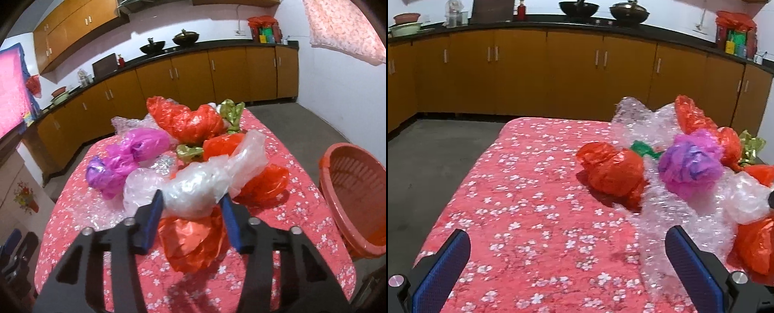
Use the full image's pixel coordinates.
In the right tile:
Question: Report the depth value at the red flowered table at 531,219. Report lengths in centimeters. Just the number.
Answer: 24.4

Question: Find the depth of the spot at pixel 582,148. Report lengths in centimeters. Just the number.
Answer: 30.8

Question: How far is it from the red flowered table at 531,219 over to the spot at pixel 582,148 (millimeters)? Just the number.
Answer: 116

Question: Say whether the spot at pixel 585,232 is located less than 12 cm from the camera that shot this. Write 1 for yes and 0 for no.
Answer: 0

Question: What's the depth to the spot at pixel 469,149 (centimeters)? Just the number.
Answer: 136.7

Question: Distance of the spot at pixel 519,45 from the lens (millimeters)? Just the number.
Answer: 1473

